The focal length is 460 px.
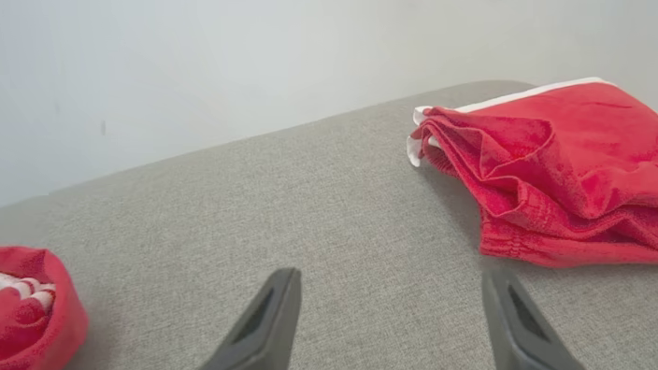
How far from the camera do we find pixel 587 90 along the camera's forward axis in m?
0.27

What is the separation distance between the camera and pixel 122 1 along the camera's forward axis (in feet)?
1.70

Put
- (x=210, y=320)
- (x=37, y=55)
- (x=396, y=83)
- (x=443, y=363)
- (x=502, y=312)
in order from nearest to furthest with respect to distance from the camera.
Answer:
(x=502, y=312) → (x=443, y=363) → (x=210, y=320) → (x=37, y=55) → (x=396, y=83)

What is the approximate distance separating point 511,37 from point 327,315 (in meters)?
0.52

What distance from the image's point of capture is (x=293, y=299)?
101 mm

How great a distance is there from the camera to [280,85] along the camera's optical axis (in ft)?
1.90

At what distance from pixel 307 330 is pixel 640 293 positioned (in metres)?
0.15

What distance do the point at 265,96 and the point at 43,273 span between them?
0.40 m

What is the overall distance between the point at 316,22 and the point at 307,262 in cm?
38.1

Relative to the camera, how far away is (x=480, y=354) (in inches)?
6.94

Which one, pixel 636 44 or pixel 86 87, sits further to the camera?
pixel 636 44

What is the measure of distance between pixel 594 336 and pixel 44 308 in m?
0.22

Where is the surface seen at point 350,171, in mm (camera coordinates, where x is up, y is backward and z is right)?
(9, -323, 16)

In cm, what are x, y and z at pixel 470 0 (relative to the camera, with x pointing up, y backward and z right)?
(22.7, -56.6, 17.4)

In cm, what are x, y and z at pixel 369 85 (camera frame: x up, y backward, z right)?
(12.5, -59.3, 5.2)

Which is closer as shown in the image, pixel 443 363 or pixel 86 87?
pixel 443 363

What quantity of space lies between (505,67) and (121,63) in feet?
1.52

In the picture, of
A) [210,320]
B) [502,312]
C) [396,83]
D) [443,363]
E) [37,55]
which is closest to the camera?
[502,312]

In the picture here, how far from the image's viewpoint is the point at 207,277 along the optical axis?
25.3cm

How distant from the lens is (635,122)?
9.56 inches

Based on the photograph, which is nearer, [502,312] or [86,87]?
[502,312]

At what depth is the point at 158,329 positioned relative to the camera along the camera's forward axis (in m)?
0.23

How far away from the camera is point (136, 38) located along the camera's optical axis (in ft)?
1.75
